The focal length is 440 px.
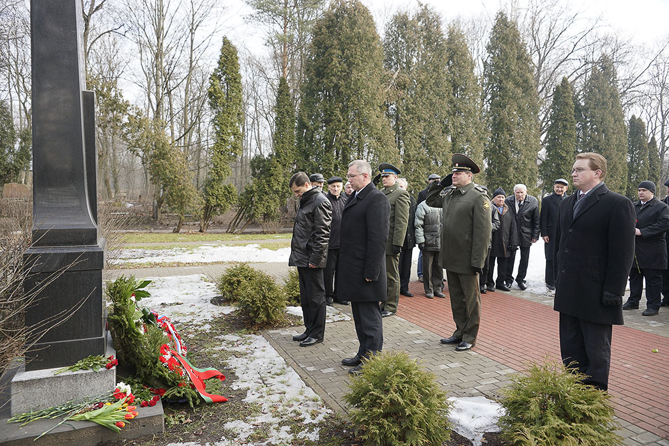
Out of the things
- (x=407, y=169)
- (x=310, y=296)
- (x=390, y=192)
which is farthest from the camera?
(x=407, y=169)

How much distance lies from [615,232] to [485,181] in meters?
24.8

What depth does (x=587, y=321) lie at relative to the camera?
12.0 ft

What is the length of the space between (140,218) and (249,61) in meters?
15.7

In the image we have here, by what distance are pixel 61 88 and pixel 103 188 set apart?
3063cm

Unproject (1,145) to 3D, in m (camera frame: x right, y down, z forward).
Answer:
(-16.66, -3.89, 21.86)

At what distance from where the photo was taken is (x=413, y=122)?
24875mm

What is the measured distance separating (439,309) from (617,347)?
2621 mm

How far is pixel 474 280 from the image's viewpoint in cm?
529

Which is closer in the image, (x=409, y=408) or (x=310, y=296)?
(x=409, y=408)

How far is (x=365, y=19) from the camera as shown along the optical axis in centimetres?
2259

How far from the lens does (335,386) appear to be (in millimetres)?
4180

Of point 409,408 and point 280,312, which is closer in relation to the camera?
point 409,408

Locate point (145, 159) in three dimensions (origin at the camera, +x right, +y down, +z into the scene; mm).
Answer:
(-9360, -3148, 21625)

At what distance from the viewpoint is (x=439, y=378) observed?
4391mm

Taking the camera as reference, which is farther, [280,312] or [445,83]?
[445,83]

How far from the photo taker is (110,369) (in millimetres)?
3475

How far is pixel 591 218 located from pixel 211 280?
7.87 m

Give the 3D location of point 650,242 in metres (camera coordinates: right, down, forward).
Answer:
(5.34, 0.33, 7.37)

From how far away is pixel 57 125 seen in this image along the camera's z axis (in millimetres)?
3600

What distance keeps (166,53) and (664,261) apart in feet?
93.6

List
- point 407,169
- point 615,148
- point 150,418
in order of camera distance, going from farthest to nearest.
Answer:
point 615,148
point 407,169
point 150,418

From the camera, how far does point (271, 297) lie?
6.18m
